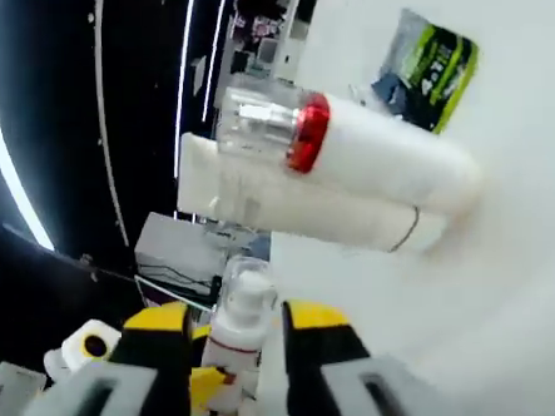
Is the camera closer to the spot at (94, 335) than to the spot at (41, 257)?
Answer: Yes
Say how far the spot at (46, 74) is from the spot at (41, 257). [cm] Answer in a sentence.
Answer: My estimate is 218.3cm.
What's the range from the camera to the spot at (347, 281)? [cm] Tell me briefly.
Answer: Roughly 29.8cm from the viewpoint.
